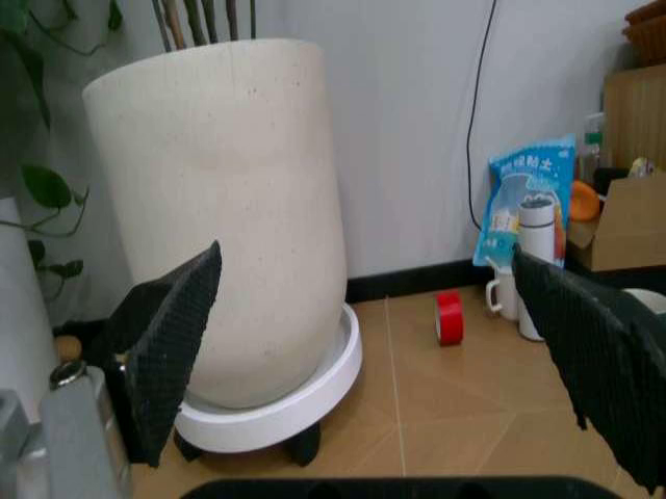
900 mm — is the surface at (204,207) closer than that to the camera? yes
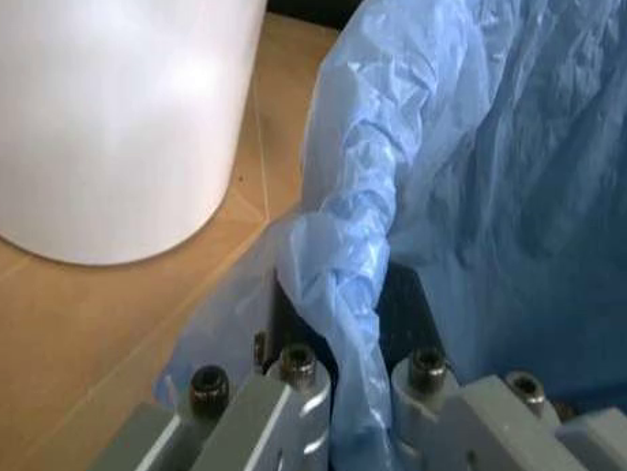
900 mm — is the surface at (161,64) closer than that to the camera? yes
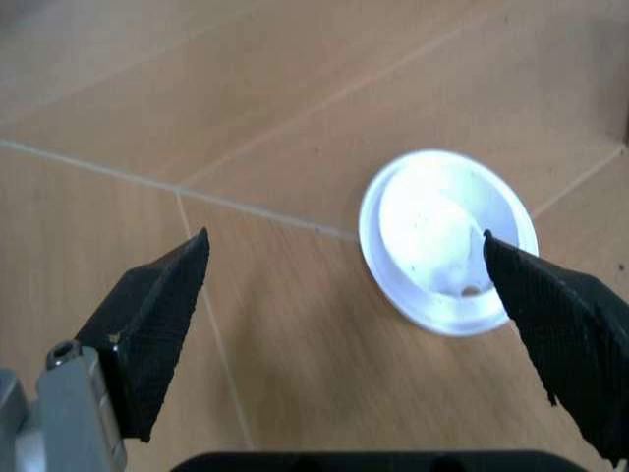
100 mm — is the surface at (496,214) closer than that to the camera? no
